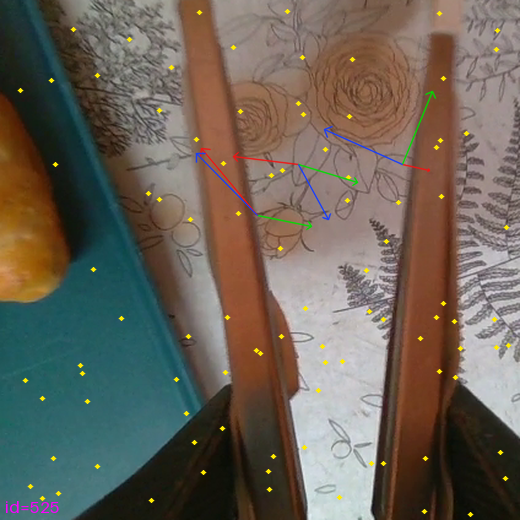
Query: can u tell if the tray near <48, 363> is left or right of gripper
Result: Hmm, left.
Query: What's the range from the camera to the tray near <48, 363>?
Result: I'd estimate 157 mm.
